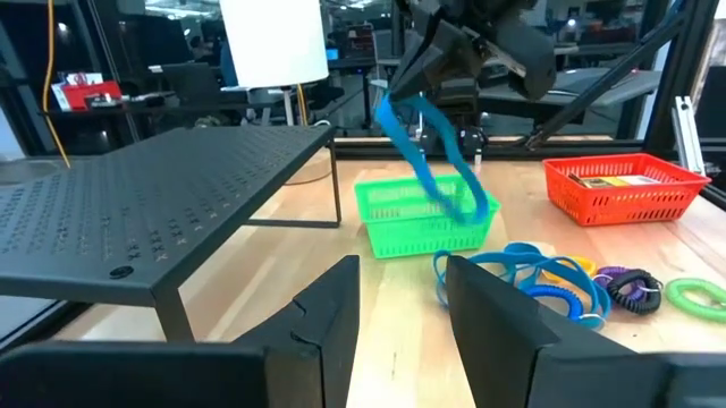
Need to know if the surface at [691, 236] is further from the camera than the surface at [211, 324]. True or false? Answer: True.
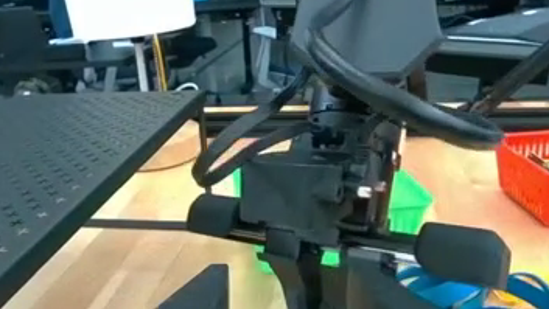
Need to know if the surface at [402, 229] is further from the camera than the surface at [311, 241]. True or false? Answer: True.
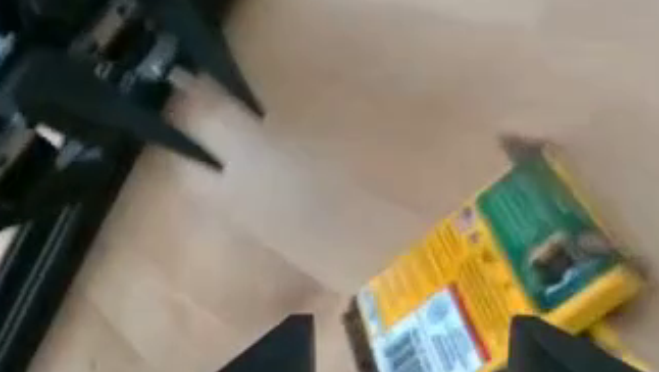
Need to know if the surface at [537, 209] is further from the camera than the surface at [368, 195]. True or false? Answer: False.
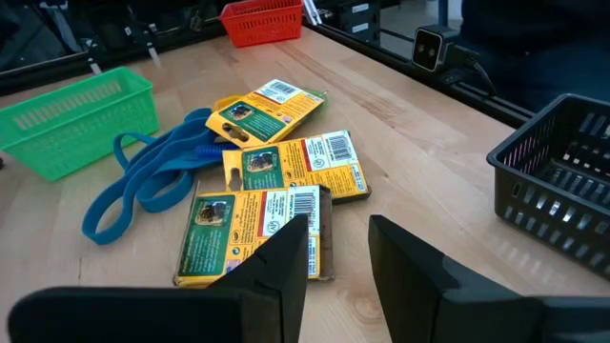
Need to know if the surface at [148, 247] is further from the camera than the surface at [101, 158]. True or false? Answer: False.
